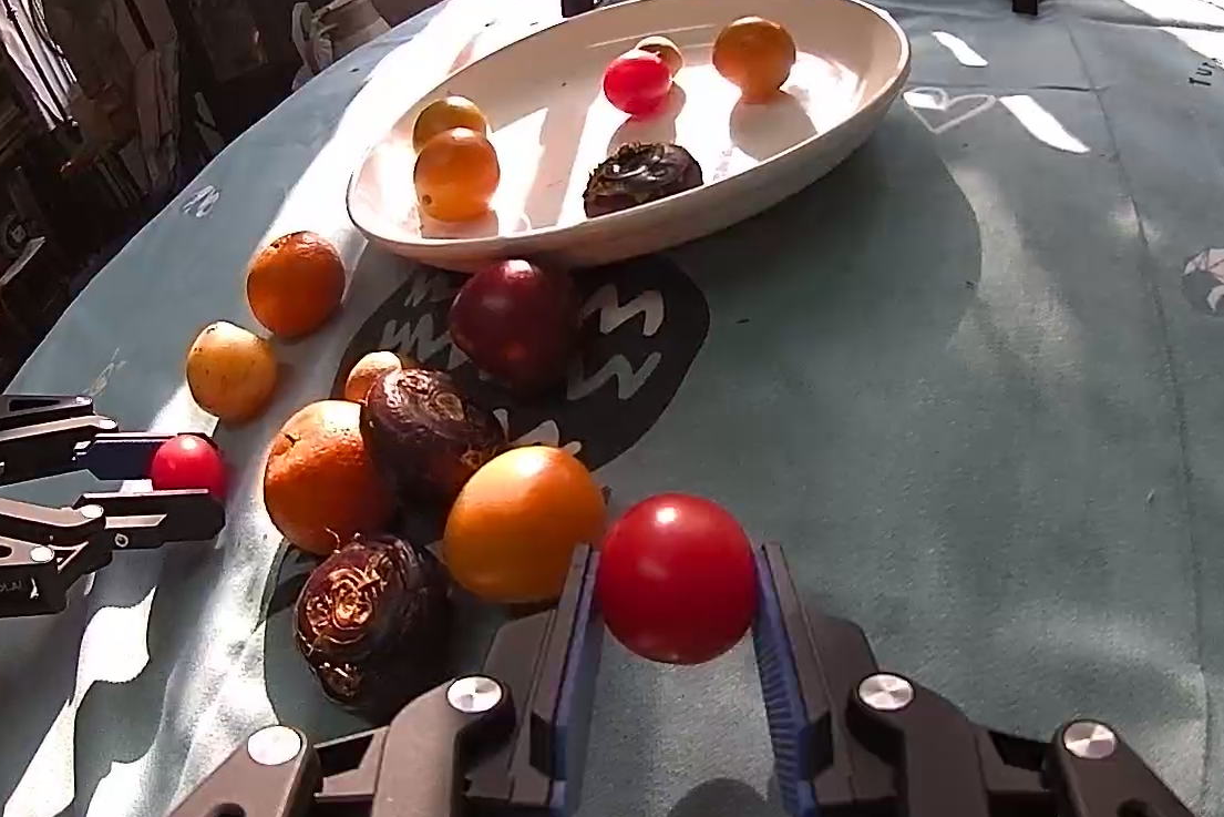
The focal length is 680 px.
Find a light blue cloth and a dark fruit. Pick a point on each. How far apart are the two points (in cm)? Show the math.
Light blue cloth: at (1143, 387), depth ~ 15.0 cm
Dark fruit: at (515, 313), depth ~ 18.8 cm
Offset in the image plane ~ 17.0 cm
Depth offset = 18.8 - 15.0 = 3.8 cm
Straight-line distance = sqrt(offset in the image plane**2 + depth offset**2) = sqrt(17.0**2 + 3.8**2) = 17.4 cm
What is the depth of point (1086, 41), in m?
0.288
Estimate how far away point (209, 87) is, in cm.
147.1
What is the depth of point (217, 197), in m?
0.399
